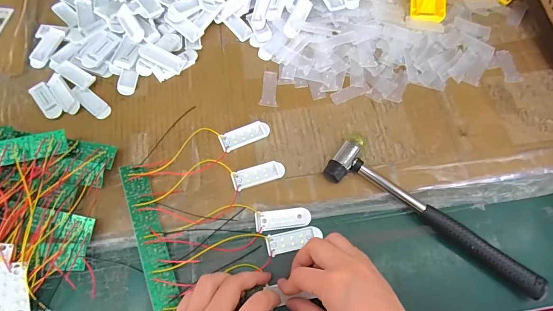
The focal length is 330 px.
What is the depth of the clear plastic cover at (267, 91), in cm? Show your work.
Edges: (271, 71), (267, 106)
True size ≈ 4.3 cm
Apparent size = √((271 - 267)² + (106 - 71)²) = 35 px
Depth = focal length · true size / apparent size = 330 · 4.3 / 35 = 40.5 cm
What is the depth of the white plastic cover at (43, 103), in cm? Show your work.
Edges: (35, 85), (57, 118)
True size ≈ 4.7 cm
Apparent size = √((57 - 35)² + (118 - 85)²) = 40 px
Depth = focal length · true size / apparent size = 330 · 4.7 / 40 = 38.8 cm
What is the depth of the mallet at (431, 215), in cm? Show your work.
Edges: (332, 157), (548, 282)
True size ≈ 26.2 cm
Apparent size = √((548 - 332)² + (282 - 157)²) = 250 px
Depth = focal length · true size / apparent size = 330 · 26.2 / 250 = 34.6 cm
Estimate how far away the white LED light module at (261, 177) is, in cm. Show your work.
Edges: (232, 182), (284, 166)
True size ≈ 6.0 cm
Apparent size = √((284 - 232)² + (182 - 166)²) = 54 px
Depth = focal length · true size / apparent size = 330 · 6.0 / 54 = 36.7 cm
